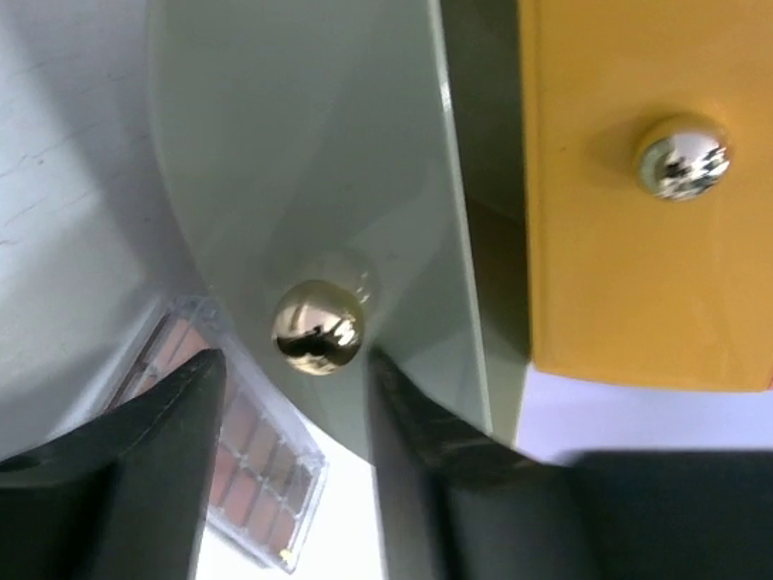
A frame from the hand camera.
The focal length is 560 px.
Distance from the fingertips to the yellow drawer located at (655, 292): 0.129 m.
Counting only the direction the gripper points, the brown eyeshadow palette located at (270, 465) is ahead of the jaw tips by 0.013 m.
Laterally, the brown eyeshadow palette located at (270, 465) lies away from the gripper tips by 0.012 m to the left.
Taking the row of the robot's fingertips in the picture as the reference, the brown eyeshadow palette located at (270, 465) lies below it.
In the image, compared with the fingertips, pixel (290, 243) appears higher.
